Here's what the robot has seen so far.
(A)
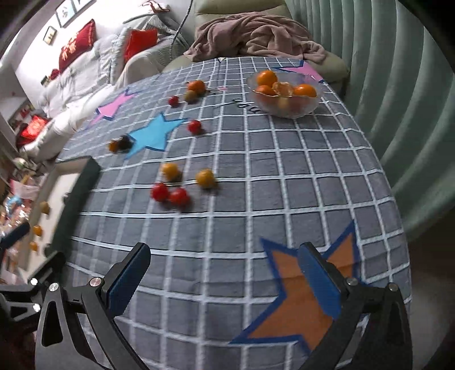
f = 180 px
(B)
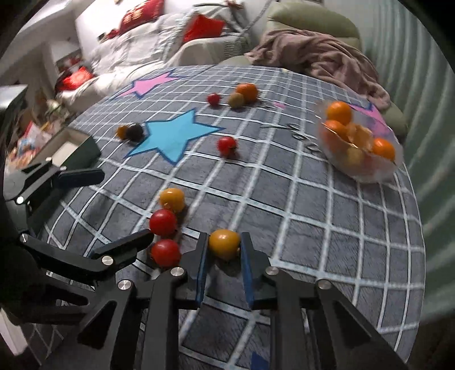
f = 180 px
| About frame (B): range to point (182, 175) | 0.173 m |
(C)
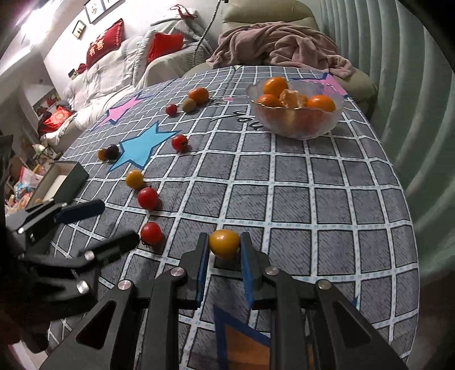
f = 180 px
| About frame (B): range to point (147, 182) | 0.171 m |
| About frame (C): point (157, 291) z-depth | 0.064 m |
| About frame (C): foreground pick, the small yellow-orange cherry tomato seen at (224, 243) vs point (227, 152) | The small yellow-orange cherry tomato seen at (224, 243) |
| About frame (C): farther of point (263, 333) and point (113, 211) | Point (113, 211) |
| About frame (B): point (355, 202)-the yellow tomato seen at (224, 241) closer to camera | The yellow tomato seen at (224, 241) |
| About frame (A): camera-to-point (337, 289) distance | 0.058 m |
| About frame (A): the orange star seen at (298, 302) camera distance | 0.123 m |
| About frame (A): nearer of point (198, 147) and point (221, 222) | Point (221, 222) |
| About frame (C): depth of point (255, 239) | 0.132 m |
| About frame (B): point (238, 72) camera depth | 0.382 m |
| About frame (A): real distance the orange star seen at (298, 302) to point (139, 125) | 0.386 m |
